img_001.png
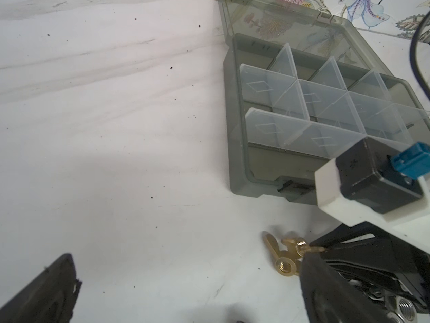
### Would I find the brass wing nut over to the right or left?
right

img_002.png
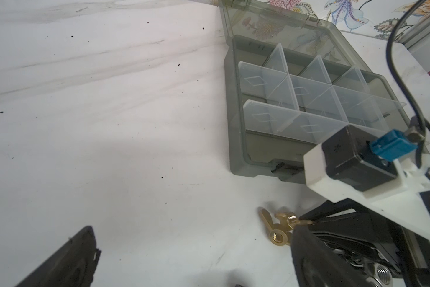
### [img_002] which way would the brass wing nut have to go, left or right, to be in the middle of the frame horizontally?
left

